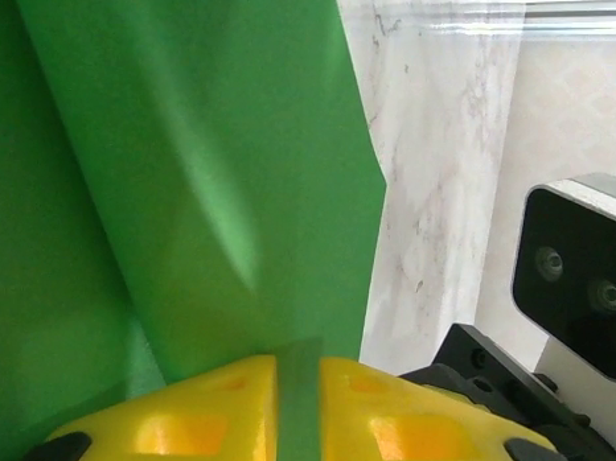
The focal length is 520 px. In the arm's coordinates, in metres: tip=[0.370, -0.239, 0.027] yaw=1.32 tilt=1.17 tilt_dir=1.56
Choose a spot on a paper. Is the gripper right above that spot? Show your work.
Paper: at (204, 134)
Spot straight below the gripper: (286, 380)
Offset right in the picture ≈ -0.015 m
Offset up in the picture ≈ 0.047 m
Picture right, in the arm's axes = (cos(yaw), sin(yaw)) = (cos(1.32), sin(1.32)) = (0.248, 0.969)
Picture up, in the arm's axes = (-sin(yaw), cos(yaw)) = (-0.969, 0.248)
Move = offset right · picture right + offset up · picture up = -0.015 · (0.248, 0.969) + 0.047 · (-0.969, 0.248) = (-0.049, -0.003) m
Goal = tip + move = (0.370, -0.239) + (-0.049, -0.003) = (0.321, -0.242) m
Length of the move = √((-0.049)² + (-0.003)²) = 0.049 m
Lined up (within 0.02 m)? 0.049 ≥ 0.02, so no
